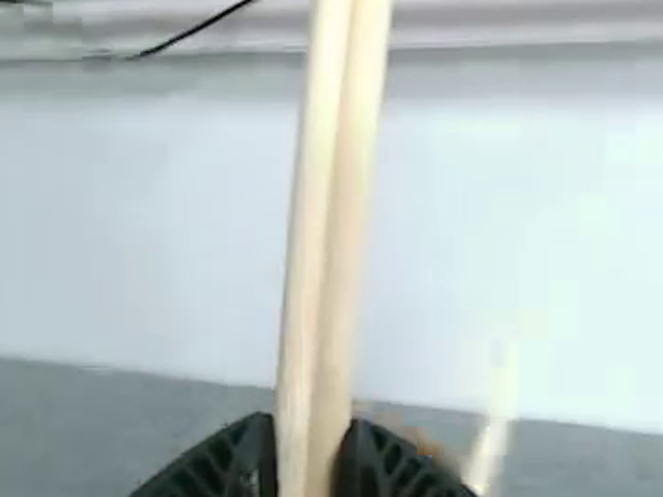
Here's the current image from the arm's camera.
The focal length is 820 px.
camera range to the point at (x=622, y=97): 0.382 m
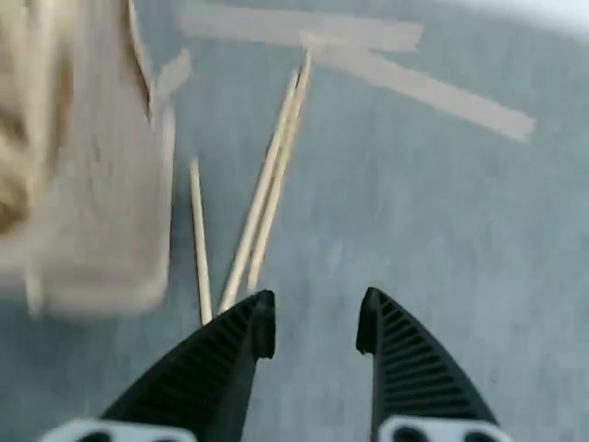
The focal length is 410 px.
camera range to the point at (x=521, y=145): 0.315 m
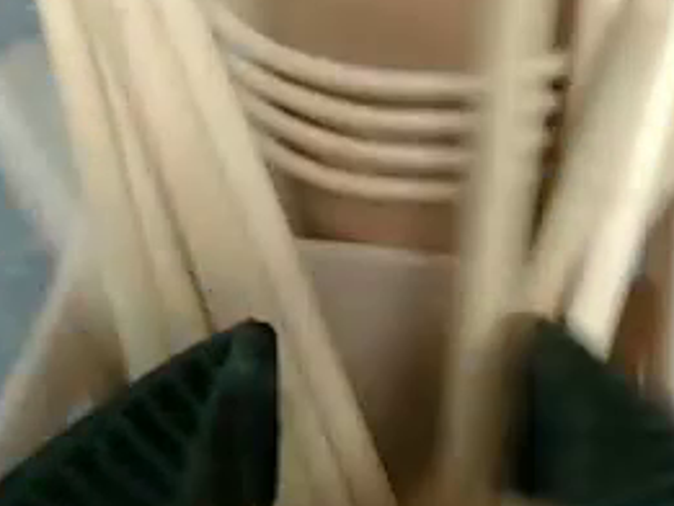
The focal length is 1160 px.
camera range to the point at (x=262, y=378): 0.121 m
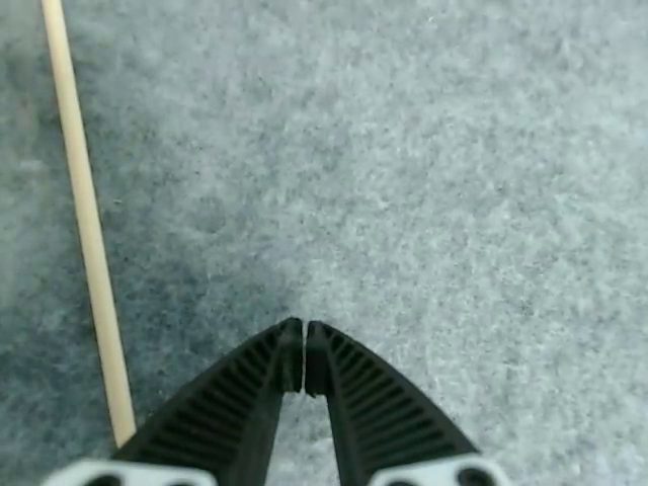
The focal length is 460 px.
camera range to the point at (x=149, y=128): 0.150 m
